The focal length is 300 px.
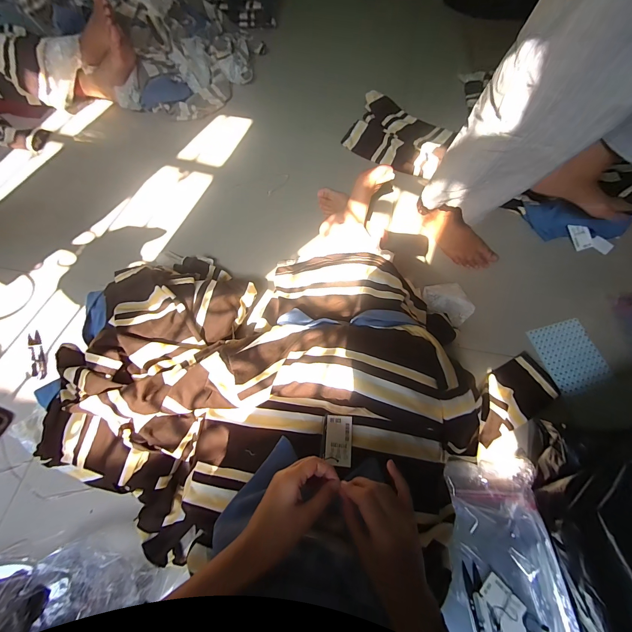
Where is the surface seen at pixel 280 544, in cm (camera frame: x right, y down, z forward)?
(-3.3, 21.0, 27.5)

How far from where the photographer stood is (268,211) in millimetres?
787

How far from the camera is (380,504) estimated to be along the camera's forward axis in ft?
0.94

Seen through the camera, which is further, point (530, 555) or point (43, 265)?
point (43, 265)

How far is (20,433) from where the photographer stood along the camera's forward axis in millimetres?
519

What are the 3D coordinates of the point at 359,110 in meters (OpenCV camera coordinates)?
(0.136, -0.650, 0.942)

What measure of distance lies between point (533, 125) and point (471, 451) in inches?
19.44

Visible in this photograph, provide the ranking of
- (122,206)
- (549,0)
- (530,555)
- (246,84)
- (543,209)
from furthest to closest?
(246,84)
(122,206)
(543,209)
(530,555)
(549,0)

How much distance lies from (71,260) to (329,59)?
3.468 ft

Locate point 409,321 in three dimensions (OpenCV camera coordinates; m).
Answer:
(0.145, 0.009, 0.465)

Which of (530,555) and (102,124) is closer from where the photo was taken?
(530,555)

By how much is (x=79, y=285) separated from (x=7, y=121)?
665 millimetres

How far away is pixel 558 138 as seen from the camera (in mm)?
382

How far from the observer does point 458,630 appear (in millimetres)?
441

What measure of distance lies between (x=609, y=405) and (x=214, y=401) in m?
0.71

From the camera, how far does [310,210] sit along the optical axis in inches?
30.87

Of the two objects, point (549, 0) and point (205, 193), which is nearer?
point (549, 0)

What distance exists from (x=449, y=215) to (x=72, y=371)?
803 mm

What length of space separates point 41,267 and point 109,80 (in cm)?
59.4

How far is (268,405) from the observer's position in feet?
1.48

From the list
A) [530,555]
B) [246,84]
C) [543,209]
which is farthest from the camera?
[246,84]

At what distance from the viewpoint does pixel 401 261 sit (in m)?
0.71

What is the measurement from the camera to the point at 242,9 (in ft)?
3.35
